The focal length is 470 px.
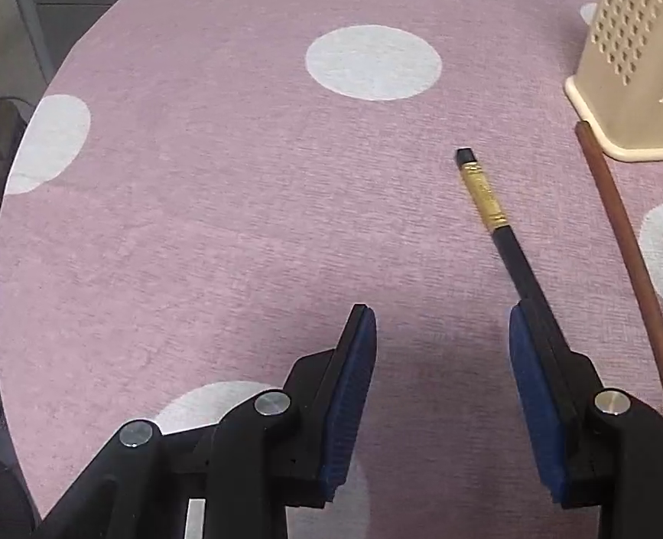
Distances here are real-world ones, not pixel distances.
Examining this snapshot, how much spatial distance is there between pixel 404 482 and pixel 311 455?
0.060m

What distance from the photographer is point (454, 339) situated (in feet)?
0.482

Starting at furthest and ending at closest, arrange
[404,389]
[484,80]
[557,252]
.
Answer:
1. [484,80]
2. [557,252]
3. [404,389]

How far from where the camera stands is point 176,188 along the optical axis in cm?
18.4

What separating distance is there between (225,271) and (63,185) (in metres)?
0.096

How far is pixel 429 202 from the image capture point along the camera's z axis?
176 mm

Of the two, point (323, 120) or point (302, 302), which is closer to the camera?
point (302, 302)

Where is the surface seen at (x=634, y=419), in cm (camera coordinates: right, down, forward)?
(5.0, 2.9, 6.7)

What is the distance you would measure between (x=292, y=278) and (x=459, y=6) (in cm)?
21.3

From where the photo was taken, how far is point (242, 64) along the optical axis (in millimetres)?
225

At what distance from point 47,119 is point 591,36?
286 millimetres

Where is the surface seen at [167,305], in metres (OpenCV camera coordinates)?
(-0.058, 0.014, 0.158)

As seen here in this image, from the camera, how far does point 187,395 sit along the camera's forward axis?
0.141 metres

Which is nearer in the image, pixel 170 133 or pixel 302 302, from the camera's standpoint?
pixel 302 302

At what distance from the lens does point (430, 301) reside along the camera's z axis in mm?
155

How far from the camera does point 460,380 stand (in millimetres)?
140

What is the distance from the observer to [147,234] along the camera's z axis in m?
0.173

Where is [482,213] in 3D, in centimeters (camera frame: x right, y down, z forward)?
(5.7, -2.1, 17.0)

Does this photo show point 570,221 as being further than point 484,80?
No

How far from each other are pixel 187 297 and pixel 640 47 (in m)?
0.199

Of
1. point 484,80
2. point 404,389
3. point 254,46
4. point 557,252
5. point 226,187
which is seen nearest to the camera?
point 404,389

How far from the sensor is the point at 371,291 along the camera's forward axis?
158 mm

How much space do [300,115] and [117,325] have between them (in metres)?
0.119
